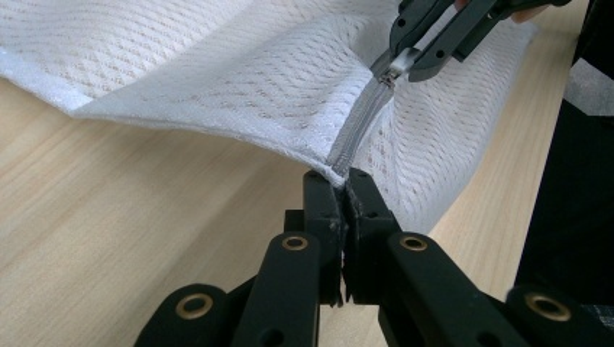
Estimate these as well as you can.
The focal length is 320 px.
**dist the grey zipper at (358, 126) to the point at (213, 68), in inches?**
Roughly 3.6 inches.

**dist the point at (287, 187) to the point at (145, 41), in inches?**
Roughly 4.4 inches.

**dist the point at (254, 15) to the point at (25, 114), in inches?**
Roughly 5.3 inches.

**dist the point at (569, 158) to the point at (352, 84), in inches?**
Roughly 9.8 inches.

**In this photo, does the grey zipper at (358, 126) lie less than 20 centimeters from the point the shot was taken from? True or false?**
true

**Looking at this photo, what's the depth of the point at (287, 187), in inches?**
Maybe 6.3 inches.

